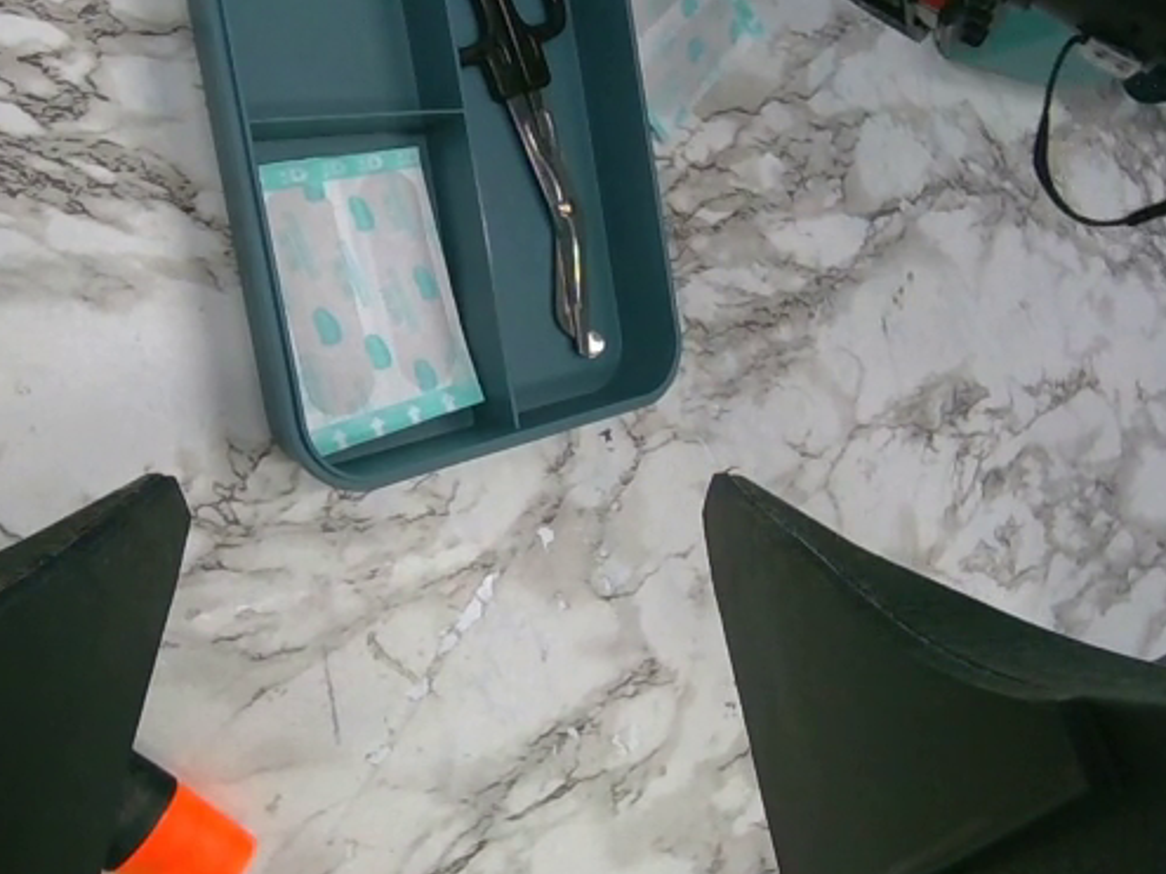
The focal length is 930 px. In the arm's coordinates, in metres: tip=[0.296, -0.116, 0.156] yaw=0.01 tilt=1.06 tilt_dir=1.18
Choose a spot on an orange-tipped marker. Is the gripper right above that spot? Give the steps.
Orange-tipped marker: pixel (177, 849)
Where the gripper would land: (181, 468)
Error right in the picture ≈ -0.003 m
Error up in the picture ≈ -0.103 m
Picture right, in the arm's axes = (cos(yaw), sin(yaw)) = (cos(0.01), sin(0.01)) = (1.000, 0.010)
Picture up, in the arm's axes = (-sin(yaw), cos(yaw)) = (-0.010, 1.000)
Move = error right × picture right + error up × picture up = -0.003 × (1.000, 0.010) + (-0.103) × (-0.010, 1.000) = (-0.002, -0.103) m
Target = tip + move = (0.296, -0.116) + (-0.002, -0.103) = (0.294, -0.219) m
Length of the move = √((-0.002)² + (-0.103)²) = 0.103 m
Lined up (within 0.02 m)? 0.103 ≥ 0.02, so no
